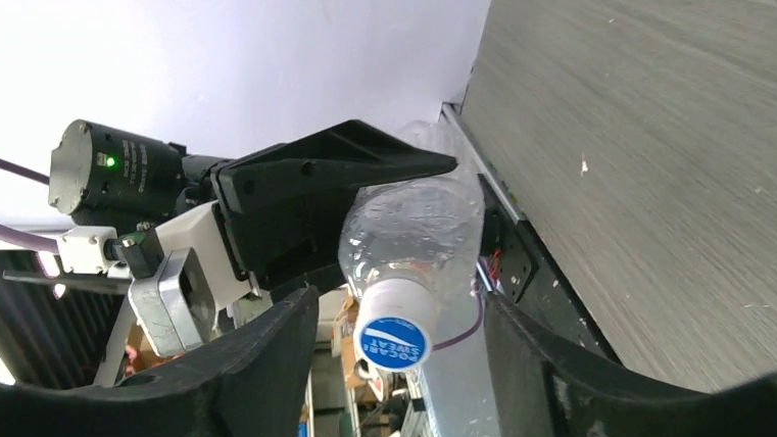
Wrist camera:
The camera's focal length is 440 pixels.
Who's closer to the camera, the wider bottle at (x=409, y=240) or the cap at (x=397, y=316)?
Going with the cap.
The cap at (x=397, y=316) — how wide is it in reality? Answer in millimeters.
Somewhere near 27 millimeters.
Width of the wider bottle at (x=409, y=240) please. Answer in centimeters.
Probably around 6.0 centimeters.
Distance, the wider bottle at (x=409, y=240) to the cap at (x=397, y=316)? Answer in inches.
1.9 inches
